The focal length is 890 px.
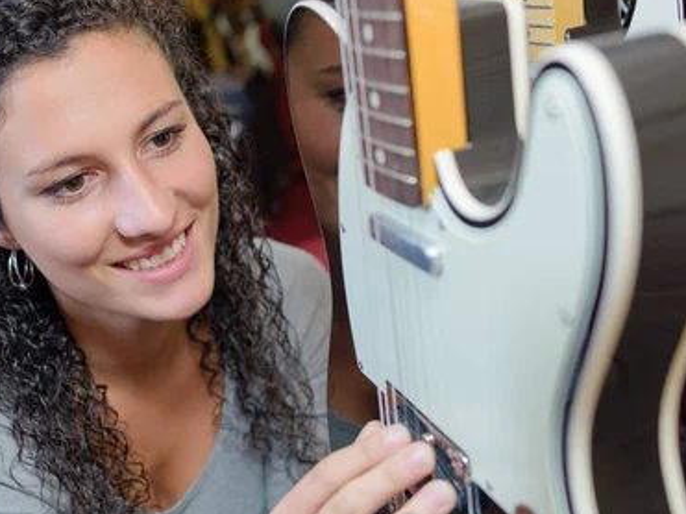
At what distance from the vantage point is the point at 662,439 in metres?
0.47

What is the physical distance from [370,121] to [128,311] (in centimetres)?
28

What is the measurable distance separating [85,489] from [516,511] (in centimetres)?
43

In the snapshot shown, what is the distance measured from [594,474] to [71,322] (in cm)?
55

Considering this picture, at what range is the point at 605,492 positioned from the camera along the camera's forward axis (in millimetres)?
448

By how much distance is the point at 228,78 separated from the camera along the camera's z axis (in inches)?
108

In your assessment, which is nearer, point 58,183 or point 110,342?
point 58,183

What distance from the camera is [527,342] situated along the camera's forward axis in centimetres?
45

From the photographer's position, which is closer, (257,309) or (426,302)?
(426,302)

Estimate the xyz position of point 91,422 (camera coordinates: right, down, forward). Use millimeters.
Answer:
(-233, 153, 803)

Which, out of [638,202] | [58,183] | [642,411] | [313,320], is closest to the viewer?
[638,202]

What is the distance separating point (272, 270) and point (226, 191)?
0.11 meters

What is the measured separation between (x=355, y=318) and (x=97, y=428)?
305mm

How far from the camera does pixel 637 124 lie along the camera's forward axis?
1.25 ft

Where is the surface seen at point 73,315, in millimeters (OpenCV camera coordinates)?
(-258, 55, 830)

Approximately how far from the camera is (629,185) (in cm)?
38

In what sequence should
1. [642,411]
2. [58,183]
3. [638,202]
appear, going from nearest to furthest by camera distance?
1. [638,202]
2. [642,411]
3. [58,183]

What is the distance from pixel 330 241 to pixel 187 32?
30cm

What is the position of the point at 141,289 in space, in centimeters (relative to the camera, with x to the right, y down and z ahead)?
(-16, 3, 69)

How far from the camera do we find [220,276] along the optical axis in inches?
35.4

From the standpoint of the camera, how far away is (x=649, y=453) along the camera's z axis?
46cm

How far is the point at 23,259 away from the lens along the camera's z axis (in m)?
0.79
